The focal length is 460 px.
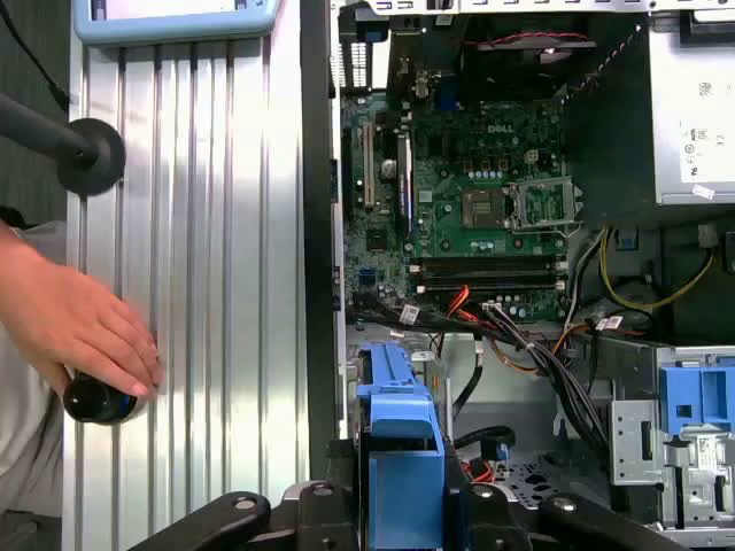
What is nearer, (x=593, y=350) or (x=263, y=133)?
(x=593, y=350)

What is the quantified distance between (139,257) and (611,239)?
0.51m

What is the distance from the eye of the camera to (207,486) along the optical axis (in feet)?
1.59

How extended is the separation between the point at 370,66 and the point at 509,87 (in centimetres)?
12.8

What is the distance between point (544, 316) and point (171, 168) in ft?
1.41

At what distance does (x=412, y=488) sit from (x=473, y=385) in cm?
31.5

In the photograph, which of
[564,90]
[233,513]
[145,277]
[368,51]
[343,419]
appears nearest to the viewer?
[233,513]

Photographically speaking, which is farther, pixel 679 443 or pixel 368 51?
pixel 368 51

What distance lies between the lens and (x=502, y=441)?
0.29m

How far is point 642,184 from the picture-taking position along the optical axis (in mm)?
351

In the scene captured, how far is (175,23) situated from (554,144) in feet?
1.36

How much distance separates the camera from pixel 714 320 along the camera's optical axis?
0.40 meters

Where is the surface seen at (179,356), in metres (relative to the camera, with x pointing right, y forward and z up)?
(-0.199, 0.488, -0.082)

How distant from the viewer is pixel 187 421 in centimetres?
48.9

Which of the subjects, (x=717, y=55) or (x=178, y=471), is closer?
(x=717, y=55)

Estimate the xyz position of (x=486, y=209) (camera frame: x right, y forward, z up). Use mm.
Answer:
(125, 472, 73)

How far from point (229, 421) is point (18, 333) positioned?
0.22 m

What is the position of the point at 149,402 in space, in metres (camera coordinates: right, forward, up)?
(-0.232, 0.487, -0.131)

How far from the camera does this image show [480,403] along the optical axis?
19.12 inches

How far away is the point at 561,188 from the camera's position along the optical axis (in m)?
0.47

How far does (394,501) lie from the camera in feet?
0.40

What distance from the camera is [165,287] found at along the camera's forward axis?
1.608 ft

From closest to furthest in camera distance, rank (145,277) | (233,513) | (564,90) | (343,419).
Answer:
1. (233,513)
2. (343,419)
3. (564,90)
4. (145,277)
